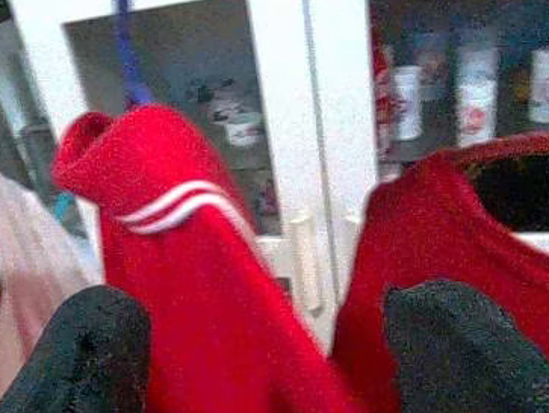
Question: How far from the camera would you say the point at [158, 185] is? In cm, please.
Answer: 18.0 centimeters.

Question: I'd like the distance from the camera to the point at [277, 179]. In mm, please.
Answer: 788 millimeters.

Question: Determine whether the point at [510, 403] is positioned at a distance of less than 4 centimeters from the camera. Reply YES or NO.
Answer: NO.

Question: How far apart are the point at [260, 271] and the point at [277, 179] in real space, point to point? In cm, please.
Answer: 62.2 centimeters.

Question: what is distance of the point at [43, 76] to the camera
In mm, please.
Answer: 780 millimeters.

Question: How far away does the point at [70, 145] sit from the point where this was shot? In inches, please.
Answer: 10.0 inches.

